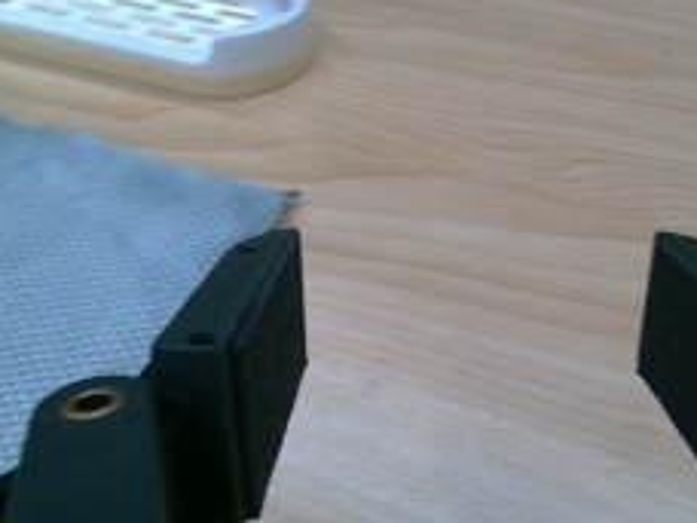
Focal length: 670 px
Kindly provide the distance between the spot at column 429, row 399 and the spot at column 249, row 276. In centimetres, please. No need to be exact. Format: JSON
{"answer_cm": 9}
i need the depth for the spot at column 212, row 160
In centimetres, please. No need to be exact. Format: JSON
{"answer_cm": 24}
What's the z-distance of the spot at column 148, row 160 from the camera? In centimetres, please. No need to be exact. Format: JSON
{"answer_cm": 23}
